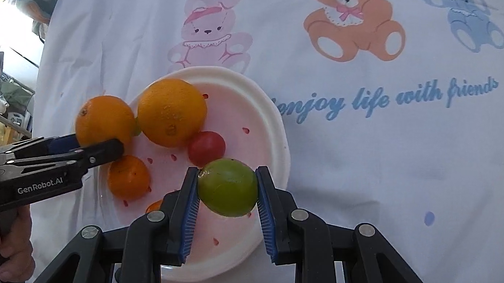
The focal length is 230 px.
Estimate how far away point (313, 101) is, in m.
0.173
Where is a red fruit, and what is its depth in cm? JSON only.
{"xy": [207, 146], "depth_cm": 18.2}
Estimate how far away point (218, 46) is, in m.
0.243
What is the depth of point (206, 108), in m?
0.196
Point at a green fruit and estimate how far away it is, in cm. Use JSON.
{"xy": [227, 184], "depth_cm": 10.2}
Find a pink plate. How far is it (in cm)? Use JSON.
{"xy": [241, 113], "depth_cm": 19.6}
